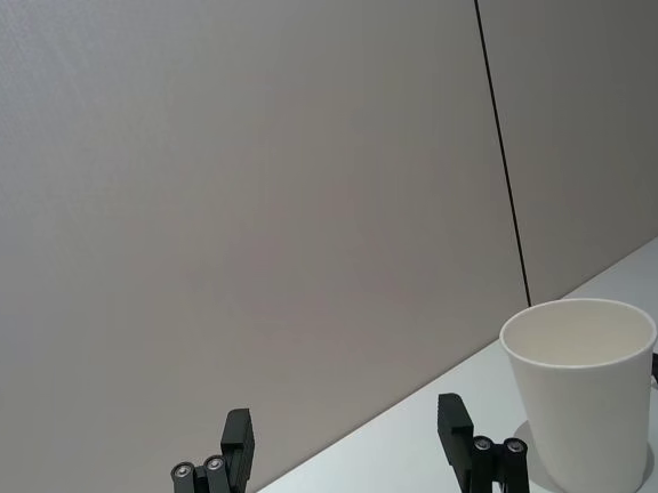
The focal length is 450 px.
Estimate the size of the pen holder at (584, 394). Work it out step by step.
True span ≈ 12.5 cm
Edges: (565, 492), (581, 297)
Apparent span = √((581 − 565)² + (492 − 297)²) = 196 px
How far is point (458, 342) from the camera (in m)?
0.474
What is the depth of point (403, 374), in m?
0.443
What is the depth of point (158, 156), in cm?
31.4
